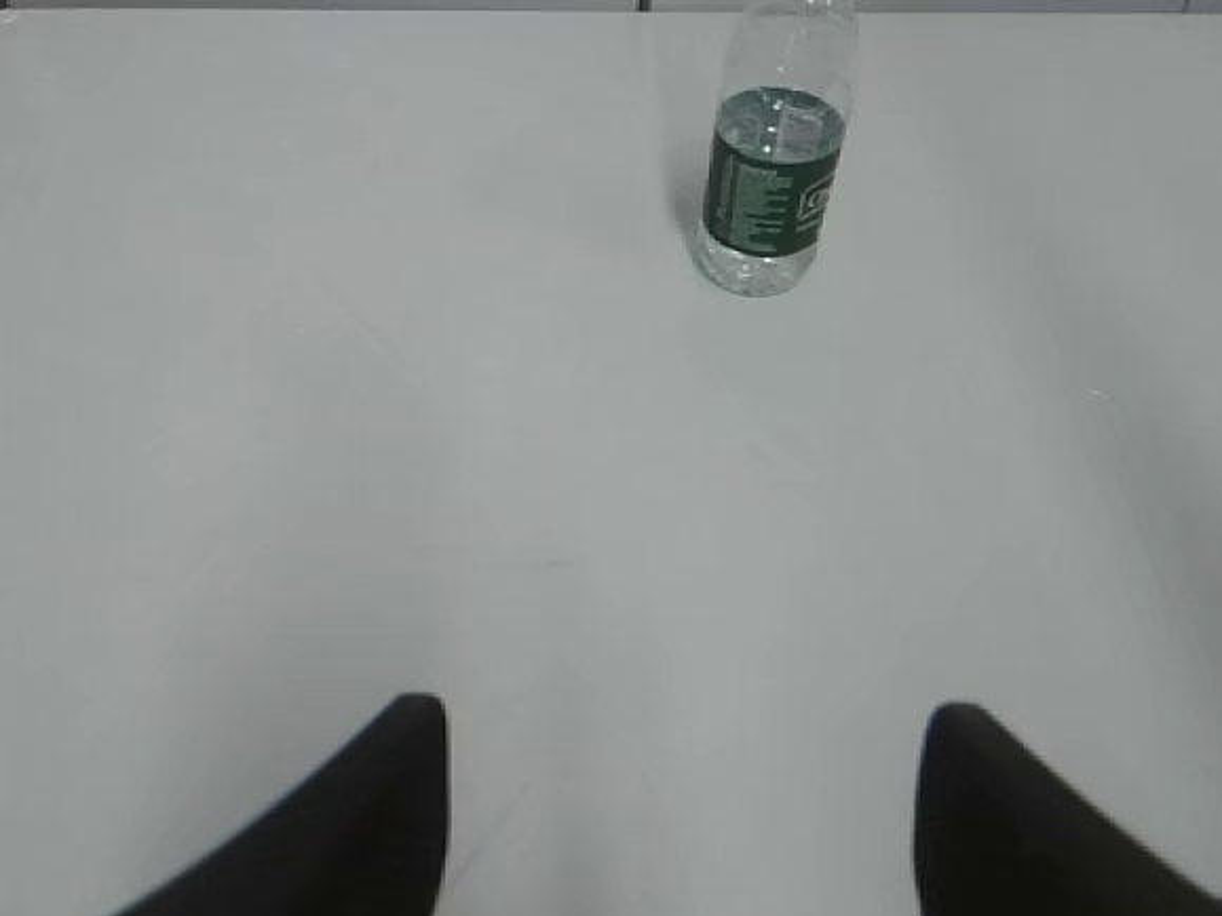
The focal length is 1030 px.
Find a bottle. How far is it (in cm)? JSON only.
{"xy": [786, 100], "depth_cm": 43.3}
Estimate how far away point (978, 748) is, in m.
0.104
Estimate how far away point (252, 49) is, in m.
0.602
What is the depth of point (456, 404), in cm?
44.1
